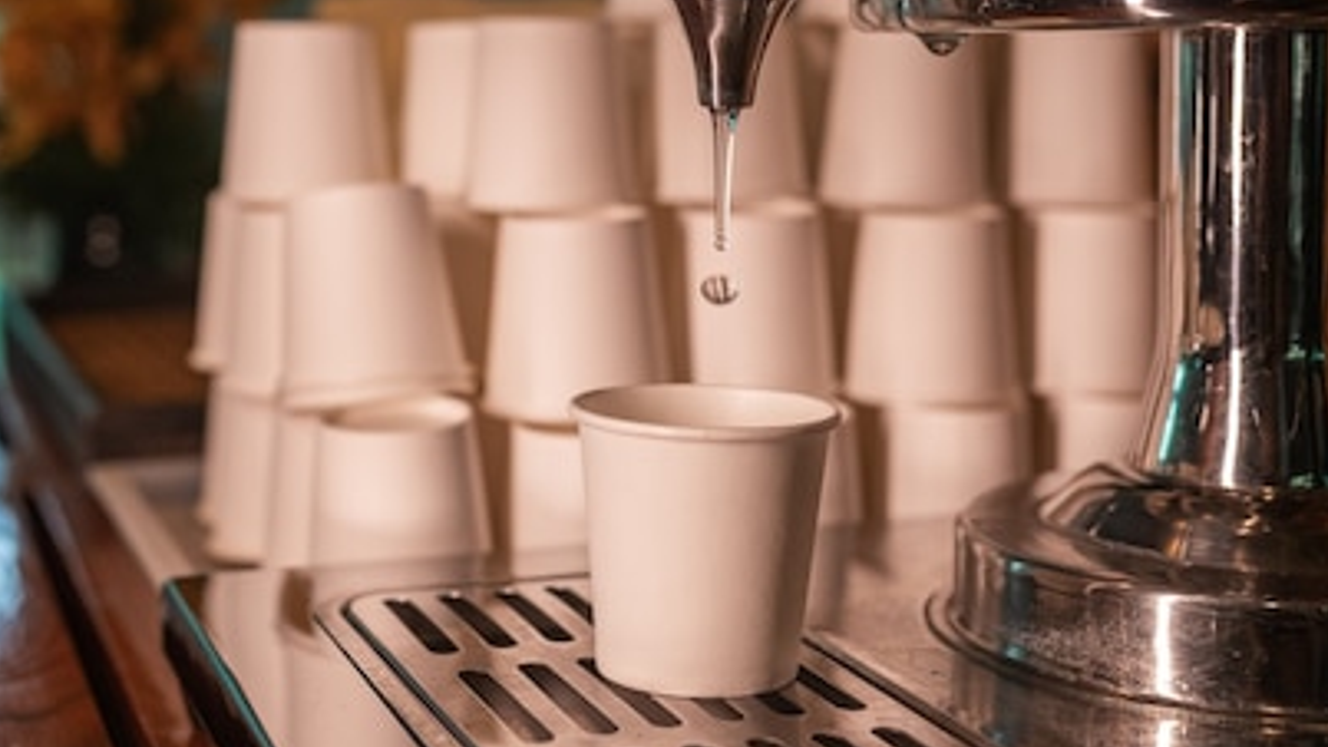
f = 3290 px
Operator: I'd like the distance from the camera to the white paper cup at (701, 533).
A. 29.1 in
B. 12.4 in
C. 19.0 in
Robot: A
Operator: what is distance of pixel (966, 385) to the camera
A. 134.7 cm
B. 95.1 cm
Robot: B
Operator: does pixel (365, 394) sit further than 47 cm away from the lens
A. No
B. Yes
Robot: B
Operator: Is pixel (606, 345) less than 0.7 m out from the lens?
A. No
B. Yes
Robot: A
